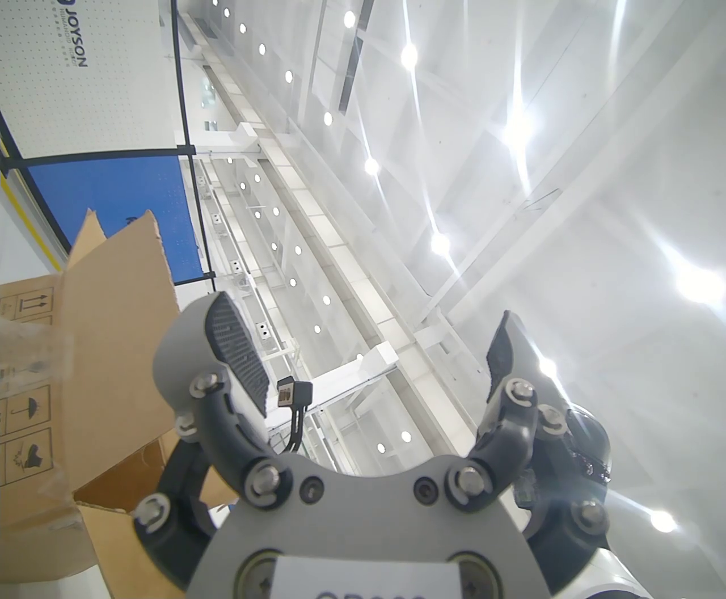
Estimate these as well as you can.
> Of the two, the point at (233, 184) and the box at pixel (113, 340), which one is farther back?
Looks like the point at (233, 184).
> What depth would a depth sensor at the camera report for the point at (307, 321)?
Depth: 248.3 inches.
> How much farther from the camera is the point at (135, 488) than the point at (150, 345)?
6.7 inches farther.
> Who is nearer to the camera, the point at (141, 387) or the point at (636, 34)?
The point at (141, 387) is closest.
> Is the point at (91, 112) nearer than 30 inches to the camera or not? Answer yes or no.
no
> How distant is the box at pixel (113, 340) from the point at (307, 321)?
Best guess: 245.1 inches.
